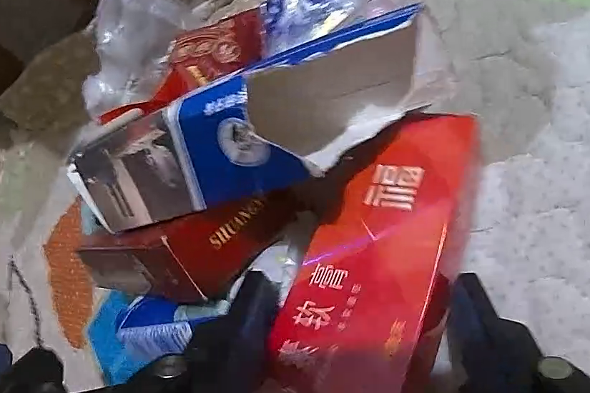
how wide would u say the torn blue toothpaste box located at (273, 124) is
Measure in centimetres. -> Roughly 3.3 cm
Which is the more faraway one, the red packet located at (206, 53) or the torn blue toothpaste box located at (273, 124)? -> The red packet
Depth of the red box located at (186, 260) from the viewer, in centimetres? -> Roughly 12.3 cm
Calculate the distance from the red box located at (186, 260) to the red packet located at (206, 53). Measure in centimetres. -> Roughly 12.8 cm
